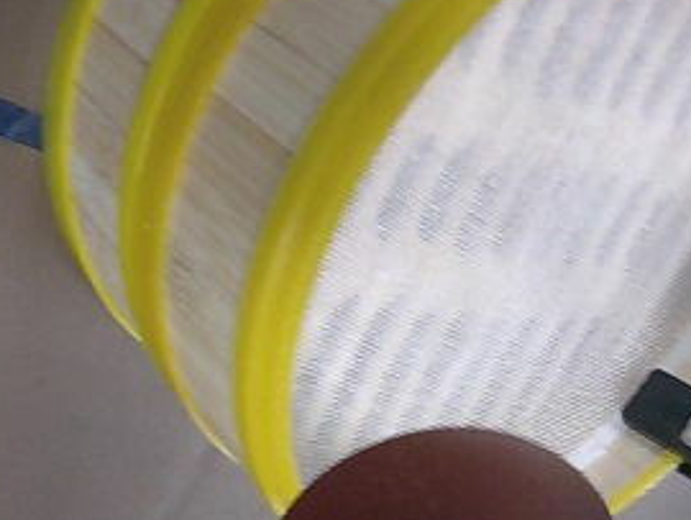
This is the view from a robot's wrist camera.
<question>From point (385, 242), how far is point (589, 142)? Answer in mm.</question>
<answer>Roughly 71mm</answer>
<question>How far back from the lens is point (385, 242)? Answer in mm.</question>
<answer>Roughly 315mm</answer>
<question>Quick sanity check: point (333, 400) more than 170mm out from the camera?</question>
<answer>Yep</answer>
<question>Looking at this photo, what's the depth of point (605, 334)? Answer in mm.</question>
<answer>Roughly 395mm</answer>
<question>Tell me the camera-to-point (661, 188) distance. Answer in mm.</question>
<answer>Roughly 372mm</answer>
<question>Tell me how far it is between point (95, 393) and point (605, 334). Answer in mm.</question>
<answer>Roughly 172mm</answer>
